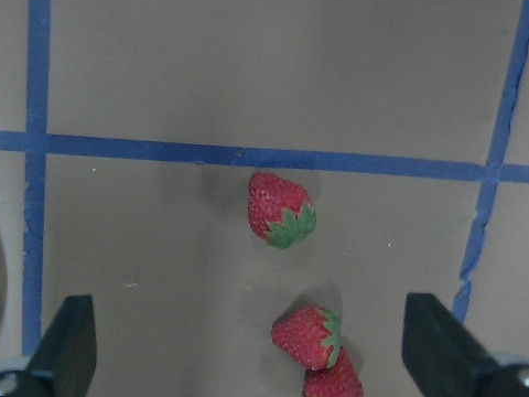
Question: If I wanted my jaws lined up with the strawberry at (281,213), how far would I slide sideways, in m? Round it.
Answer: Right: 0.02 m

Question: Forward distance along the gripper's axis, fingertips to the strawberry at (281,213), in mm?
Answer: 87 mm

